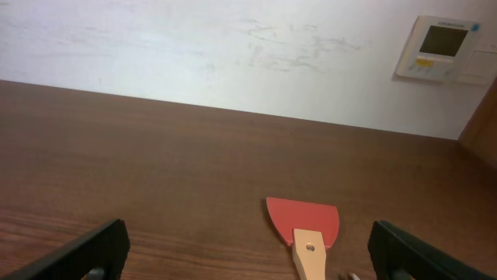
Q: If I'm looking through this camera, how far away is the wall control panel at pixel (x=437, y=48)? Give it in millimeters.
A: roughly 544 mm
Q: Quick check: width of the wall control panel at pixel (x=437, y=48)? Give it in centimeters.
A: roughly 14.0 cm
